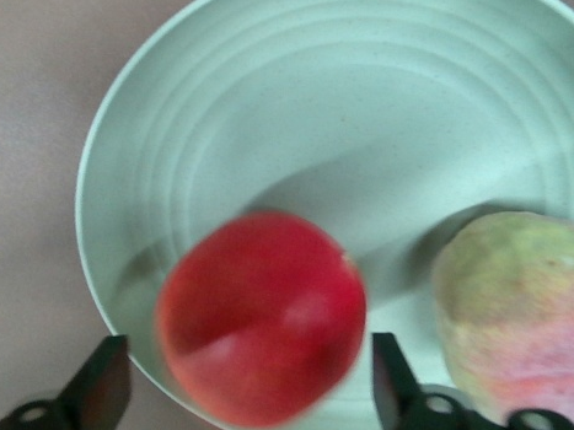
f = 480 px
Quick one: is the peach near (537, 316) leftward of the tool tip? nope
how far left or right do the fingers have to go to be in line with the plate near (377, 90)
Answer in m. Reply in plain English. The left-right offset of the plate near (377, 90) with respect to the end effector is 0.05 m right.
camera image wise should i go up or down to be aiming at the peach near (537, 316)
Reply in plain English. In the camera picture, the jaws need to travel toward the peach near (537, 316) by going up.
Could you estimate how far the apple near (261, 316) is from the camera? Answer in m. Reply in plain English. The distance between the lens and the apple near (261, 316) is 0.16 m.
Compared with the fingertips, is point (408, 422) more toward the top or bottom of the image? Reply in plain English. Point (408, 422) is closer to the bottom edge than the fingertips.
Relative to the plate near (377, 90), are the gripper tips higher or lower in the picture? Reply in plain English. The gripper tips are lower in the picture.
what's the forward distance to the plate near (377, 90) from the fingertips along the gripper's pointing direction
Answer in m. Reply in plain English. The fingertips would draw even with the plate near (377, 90) after a forward move of 0.03 m.
